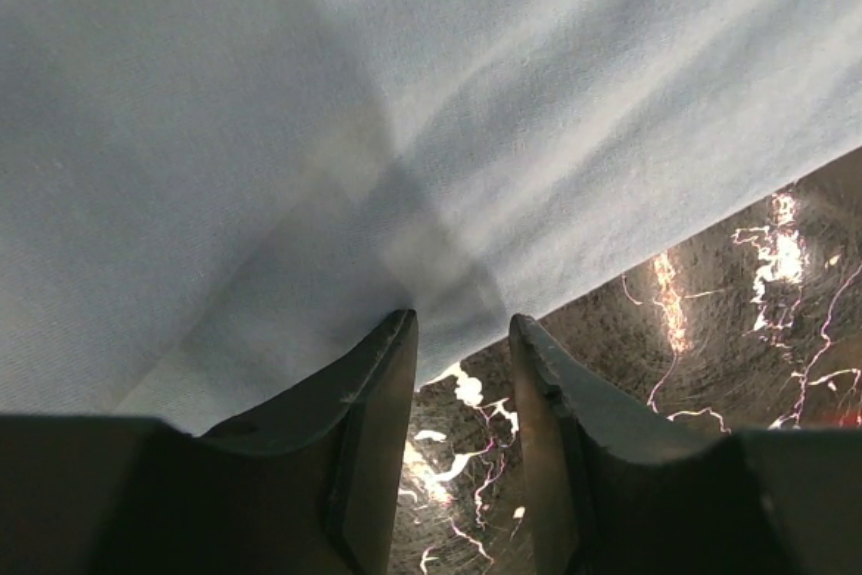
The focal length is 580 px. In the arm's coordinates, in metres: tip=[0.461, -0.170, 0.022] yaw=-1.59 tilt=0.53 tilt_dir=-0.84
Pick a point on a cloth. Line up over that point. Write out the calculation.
Cloth: pixel (292, 118)
Spot straight below the gripper: (450, 314)
Offset right in the image ≈ -0.034 m
Offset up in the image ≈ 0.057 m
Image right, in the arm's axes = (cos(yaw), sin(yaw)) = (cos(-1.59), sin(-1.59)) = (-0.019, -1.000)
Image up, in the arm's axes = (-sin(yaw), cos(yaw)) = (1.000, -0.019)
Move = offset right * image right + offset up * image up = -0.034 * (-0.019, -1.000) + 0.057 * (1.000, -0.019) = (0.058, 0.033) m
Target = tip + move = (0.461, -0.170) + (0.058, 0.033) = (0.519, -0.137) m
Length of the move = sqrt(0.058^2 + 0.033^2) = 0.067 m
Lined up already (within 0.02 m)? 0.067 >= 0.02, so no
